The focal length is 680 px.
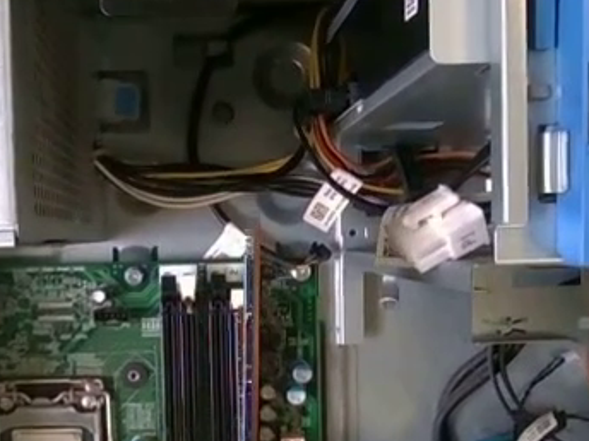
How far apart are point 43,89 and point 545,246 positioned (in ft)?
0.427

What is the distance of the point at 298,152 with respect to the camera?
0.288m

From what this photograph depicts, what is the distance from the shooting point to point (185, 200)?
28.6 cm

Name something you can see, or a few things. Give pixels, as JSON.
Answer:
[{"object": "ram", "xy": [252, 352]}]

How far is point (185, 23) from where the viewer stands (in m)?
0.300

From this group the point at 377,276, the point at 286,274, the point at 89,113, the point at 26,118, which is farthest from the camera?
the point at 377,276

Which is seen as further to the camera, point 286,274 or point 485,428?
point 485,428

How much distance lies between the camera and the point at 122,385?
0.930 feet

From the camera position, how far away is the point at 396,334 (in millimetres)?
319

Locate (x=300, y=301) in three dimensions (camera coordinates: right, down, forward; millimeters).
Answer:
(2, 36, 297)

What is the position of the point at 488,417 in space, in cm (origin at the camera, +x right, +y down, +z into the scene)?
(9.0, 9.3, 32.5)

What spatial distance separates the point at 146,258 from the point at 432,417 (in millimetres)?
152

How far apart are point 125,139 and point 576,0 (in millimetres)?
194

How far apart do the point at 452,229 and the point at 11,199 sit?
11.0cm

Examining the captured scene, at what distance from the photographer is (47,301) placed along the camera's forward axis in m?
0.279

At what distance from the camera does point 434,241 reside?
0.183m

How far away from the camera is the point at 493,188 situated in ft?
0.512

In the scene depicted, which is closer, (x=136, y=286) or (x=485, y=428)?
(x=136, y=286)
